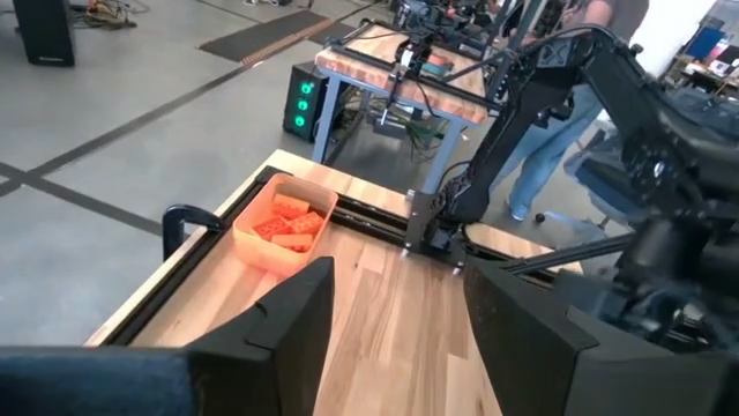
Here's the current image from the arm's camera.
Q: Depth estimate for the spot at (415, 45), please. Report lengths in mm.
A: 1472 millimetres
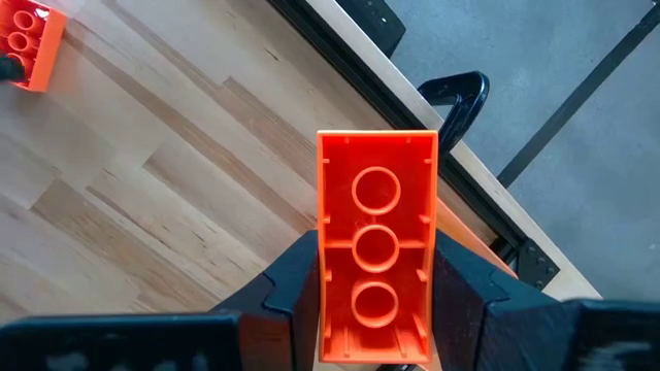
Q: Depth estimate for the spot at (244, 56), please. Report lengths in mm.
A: 301 millimetres
